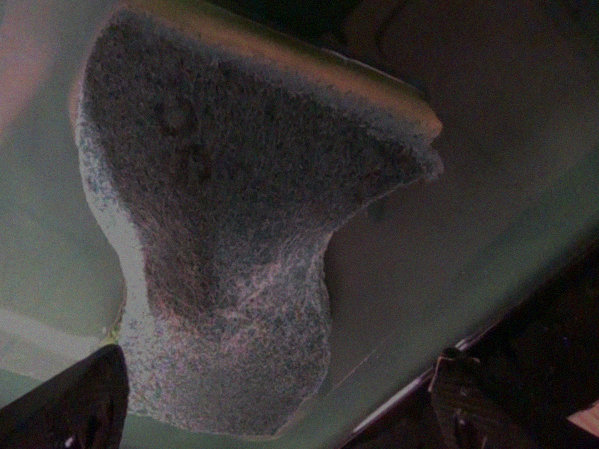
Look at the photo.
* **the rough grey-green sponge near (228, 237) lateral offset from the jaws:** 1.0 cm to the left.
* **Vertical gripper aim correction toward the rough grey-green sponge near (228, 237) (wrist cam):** Up.
